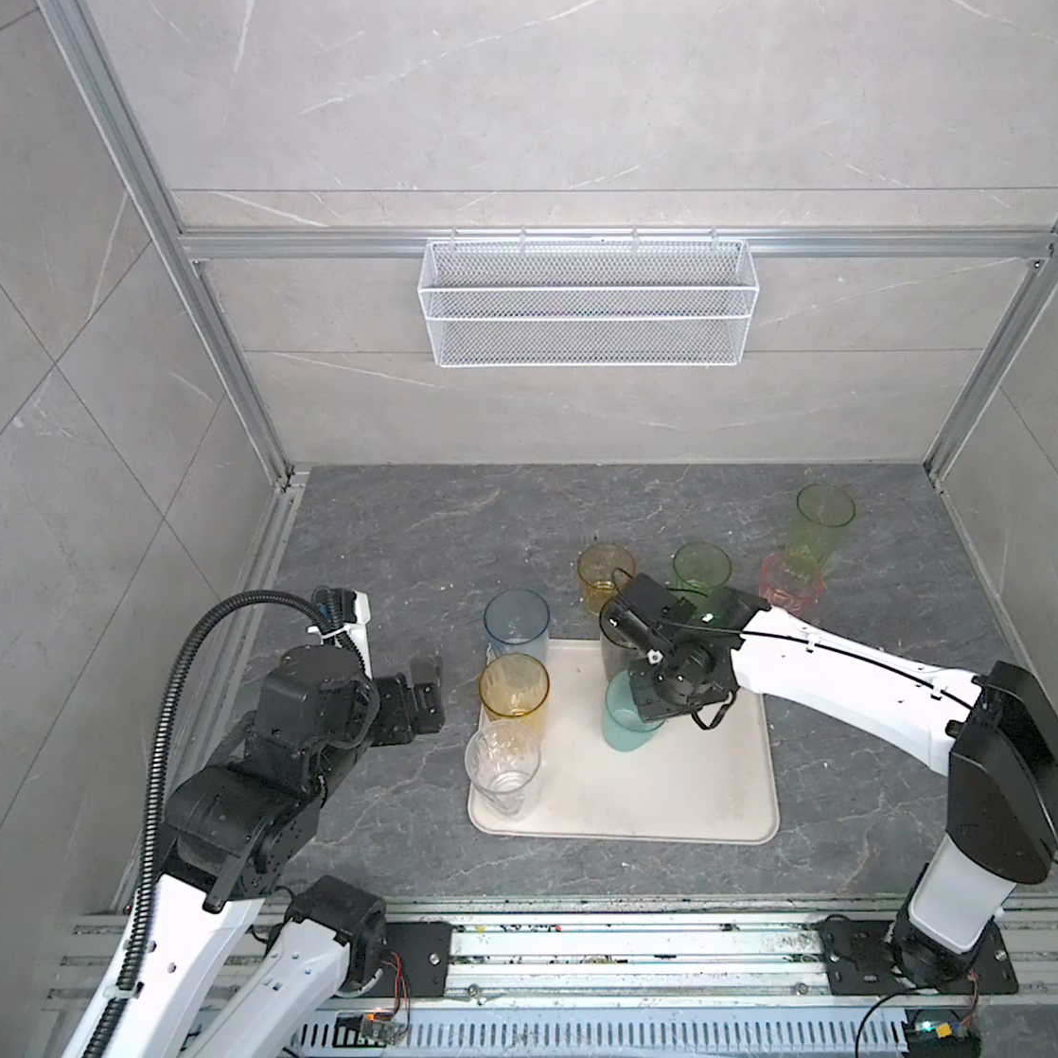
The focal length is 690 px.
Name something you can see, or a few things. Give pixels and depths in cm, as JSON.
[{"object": "short clear glass", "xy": [502, 772], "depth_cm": 87.8}, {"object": "tall blue glass", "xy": [518, 612], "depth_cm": 87.4}]
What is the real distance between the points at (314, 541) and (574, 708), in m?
0.521
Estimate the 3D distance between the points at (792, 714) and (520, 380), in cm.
66.3
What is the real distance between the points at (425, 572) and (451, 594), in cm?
6.3
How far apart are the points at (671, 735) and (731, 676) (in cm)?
35.7
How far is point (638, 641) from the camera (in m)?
0.689
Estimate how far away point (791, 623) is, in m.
0.580
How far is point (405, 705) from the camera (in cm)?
60.6
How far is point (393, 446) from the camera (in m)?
1.243
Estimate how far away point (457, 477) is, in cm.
122.8
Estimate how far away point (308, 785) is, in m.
0.488
